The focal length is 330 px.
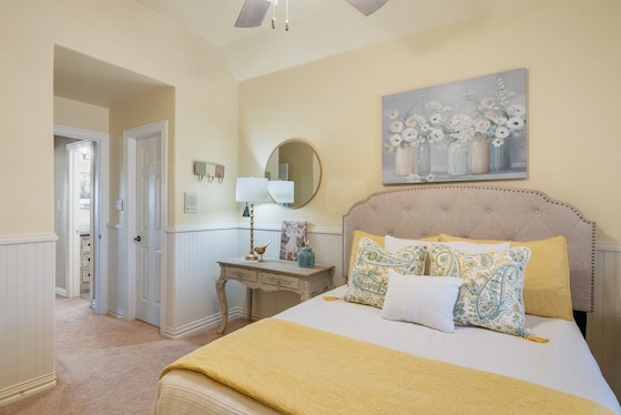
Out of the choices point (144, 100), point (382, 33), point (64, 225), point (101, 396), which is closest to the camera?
point (101, 396)

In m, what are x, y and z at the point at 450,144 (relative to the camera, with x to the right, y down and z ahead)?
(1.03, -0.46, 2.50)

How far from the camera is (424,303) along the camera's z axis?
1.70 m

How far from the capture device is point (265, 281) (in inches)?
113

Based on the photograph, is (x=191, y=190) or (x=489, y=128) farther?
(x=191, y=190)

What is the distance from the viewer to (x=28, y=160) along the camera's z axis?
2118 mm

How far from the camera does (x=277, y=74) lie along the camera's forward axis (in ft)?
11.0

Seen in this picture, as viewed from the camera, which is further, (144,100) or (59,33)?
(144,100)

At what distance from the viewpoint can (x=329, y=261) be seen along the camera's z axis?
3067mm

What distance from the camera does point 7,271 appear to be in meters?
2.05

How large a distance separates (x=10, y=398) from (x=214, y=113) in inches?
108

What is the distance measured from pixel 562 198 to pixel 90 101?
14.0 ft

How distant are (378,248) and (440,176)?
0.83 metres

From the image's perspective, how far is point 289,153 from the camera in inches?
130

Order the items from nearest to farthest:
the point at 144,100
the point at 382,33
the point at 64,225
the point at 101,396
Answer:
the point at 101,396 < the point at 382,33 < the point at 144,100 < the point at 64,225

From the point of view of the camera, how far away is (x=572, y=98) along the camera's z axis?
217 cm

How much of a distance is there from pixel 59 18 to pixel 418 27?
2.59 m

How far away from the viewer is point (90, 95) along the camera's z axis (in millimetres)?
3237

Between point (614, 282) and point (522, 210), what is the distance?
642 mm

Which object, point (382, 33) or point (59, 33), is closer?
point (59, 33)

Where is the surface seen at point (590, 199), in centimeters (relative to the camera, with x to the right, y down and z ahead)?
(172, -5, 214)

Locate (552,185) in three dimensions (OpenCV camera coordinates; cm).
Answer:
(156, -14, 223)

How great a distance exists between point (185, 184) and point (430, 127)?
2216mm
